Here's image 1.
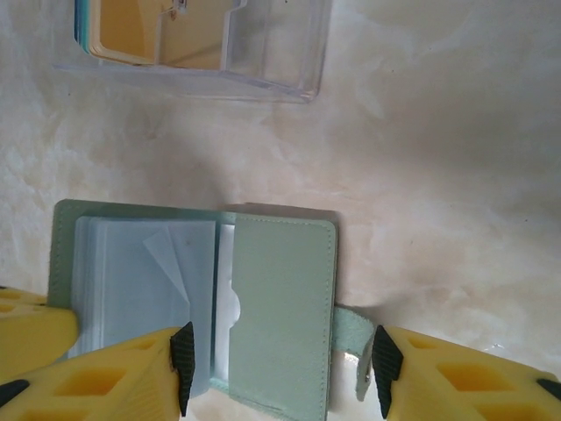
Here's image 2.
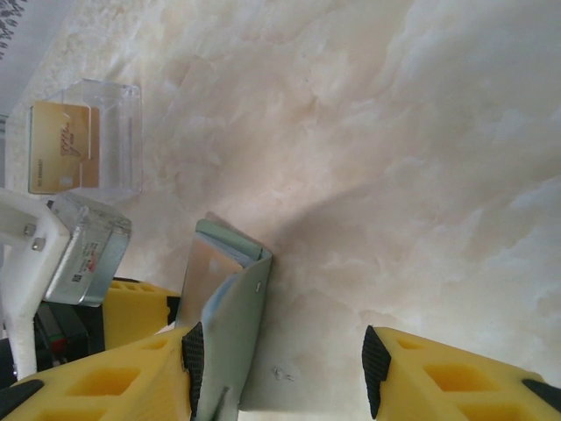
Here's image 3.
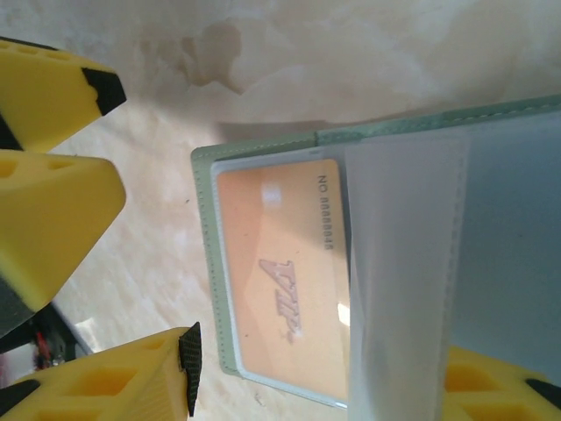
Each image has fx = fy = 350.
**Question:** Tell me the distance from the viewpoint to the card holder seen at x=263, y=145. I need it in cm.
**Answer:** About 13.4 cm

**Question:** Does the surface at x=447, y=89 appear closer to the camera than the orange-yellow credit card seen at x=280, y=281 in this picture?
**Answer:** Yes

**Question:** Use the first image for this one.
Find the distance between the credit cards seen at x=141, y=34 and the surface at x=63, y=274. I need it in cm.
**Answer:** About 10.8 cm

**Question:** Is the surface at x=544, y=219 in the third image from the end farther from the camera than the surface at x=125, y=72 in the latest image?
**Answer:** No

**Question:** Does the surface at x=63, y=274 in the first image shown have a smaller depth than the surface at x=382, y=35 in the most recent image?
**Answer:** No

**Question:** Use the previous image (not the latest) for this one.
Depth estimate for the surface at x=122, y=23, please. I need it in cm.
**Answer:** About 36.8 cm

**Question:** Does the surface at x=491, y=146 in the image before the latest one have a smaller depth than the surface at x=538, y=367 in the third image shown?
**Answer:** No

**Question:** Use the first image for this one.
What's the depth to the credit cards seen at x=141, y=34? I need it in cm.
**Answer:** About 14.2 cm

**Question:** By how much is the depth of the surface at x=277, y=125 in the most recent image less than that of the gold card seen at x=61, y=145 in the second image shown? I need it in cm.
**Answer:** 18.4 cm

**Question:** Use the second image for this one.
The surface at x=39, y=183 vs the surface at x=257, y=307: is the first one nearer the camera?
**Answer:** No

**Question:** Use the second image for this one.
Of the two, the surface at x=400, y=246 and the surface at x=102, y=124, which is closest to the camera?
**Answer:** The surface at x=400, y=246

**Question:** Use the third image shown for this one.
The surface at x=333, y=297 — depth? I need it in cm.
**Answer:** About 11.7 cm

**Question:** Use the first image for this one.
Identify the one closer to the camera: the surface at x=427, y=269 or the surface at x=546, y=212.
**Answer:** The surface at x=546, y=212

